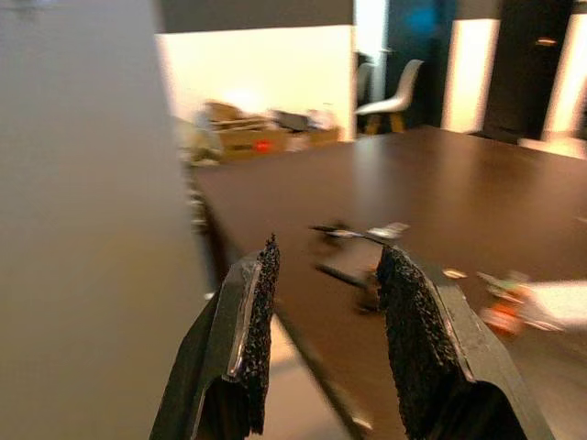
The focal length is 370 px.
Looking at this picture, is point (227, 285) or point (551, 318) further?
point (551, 318)

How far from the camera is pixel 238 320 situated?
0.078 metres

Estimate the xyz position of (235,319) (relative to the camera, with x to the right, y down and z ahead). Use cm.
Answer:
(-1.2, 2.1, 7.8)

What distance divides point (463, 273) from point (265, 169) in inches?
21.10

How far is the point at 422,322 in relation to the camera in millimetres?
82

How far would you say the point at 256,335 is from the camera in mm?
77

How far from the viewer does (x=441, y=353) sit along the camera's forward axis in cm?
7.3

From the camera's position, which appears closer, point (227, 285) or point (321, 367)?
point (227, 285)

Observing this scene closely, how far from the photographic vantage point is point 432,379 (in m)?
0.074

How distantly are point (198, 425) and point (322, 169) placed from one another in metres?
0.818

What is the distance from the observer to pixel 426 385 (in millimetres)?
76

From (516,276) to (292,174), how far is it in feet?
1.671

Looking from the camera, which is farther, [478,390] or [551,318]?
[551,318]

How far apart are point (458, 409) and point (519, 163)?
3.090ft

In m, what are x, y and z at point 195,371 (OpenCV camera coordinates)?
(-0.018, 0.029, 0.069)

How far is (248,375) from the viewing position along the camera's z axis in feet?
0.232

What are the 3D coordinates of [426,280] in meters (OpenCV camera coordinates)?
(0.031, 0.015, 0.088)

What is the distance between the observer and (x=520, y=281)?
0.439m

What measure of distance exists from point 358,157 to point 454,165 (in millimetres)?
220

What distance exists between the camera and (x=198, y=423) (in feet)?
0.212
